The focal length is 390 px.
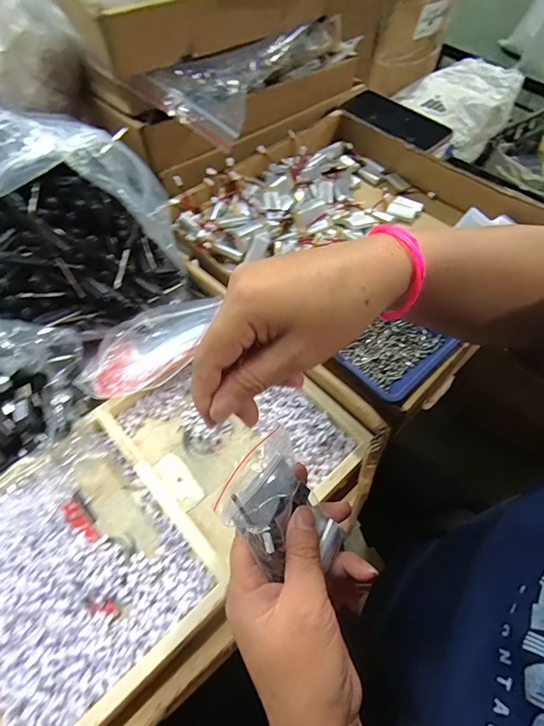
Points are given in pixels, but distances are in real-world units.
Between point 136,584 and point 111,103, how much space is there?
54.1 cm

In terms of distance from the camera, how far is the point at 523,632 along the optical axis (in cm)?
18.8

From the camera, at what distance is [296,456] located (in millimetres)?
345

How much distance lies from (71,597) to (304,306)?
0.278 meters

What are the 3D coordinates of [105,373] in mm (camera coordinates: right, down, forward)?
(-158, 10, 369)

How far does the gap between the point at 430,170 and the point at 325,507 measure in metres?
0.484

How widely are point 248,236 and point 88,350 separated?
0.733 ft

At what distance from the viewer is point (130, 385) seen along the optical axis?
364 mm

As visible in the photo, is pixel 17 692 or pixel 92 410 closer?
pixel 17 692

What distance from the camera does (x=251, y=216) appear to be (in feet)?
1.566

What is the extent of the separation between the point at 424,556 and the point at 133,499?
286mm

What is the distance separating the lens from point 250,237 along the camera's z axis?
468 millimetres

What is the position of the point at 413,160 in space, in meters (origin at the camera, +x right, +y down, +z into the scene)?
(0.197, -0.282, 0.544)

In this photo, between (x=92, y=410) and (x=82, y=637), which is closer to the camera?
(x=82, y=637)

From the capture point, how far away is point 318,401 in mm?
360

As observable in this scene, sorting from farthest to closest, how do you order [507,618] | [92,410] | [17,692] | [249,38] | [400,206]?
[400,206] → [249,38] → [92,410] → [17,692] → [507,618]

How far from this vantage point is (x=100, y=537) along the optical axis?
312 mm

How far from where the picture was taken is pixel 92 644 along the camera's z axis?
0.875 ft

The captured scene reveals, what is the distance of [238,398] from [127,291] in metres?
0.243

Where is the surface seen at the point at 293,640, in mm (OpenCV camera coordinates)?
(11, 138, 194)

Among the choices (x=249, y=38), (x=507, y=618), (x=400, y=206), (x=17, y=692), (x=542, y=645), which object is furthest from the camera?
(x=400, y=206)

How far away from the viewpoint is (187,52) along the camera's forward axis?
1.412 feet
